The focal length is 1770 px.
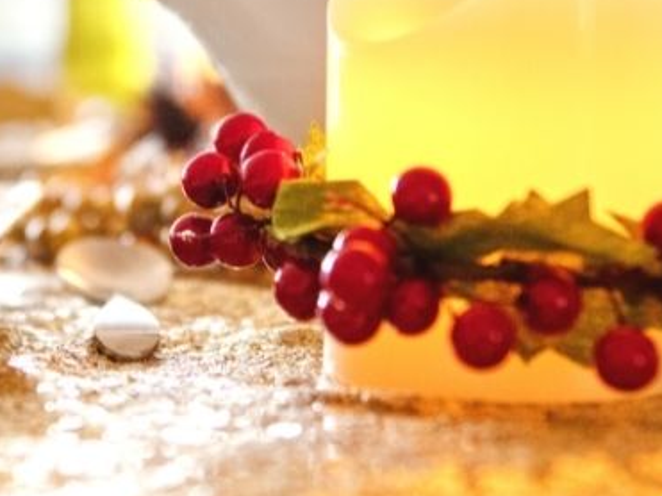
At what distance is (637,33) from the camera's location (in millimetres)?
433

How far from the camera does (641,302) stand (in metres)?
0.40

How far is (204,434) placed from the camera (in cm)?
38

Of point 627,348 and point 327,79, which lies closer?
point 627,348

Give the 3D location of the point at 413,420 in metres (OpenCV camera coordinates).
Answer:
(0.02, 0.04, 0.40)

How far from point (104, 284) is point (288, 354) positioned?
14 centimetres

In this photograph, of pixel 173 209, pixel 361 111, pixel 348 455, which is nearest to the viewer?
pixel 348 455

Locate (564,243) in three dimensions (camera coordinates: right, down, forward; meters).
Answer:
(0.05, 0.00, 0.39)

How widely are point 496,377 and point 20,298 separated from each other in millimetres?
232

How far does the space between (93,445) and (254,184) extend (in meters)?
0.11

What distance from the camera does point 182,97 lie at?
56.1 inches

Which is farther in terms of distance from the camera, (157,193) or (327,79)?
(157,193)

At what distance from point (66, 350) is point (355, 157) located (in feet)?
0.35

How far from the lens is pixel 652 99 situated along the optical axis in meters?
0.44

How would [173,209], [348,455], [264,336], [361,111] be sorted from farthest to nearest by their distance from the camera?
[173,209] > [264,336] > [361,111] > [348,455]

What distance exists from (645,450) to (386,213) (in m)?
0.08

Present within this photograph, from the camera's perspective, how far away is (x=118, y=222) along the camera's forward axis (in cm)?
71

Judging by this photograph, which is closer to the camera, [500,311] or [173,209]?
[500,311]

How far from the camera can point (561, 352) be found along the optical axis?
0.40m

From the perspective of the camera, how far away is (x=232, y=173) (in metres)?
0.48

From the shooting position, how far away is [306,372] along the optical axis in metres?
0.46

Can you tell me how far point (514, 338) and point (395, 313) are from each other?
0.08 ft

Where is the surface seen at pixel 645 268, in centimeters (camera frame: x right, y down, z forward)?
(7, 0, 39)
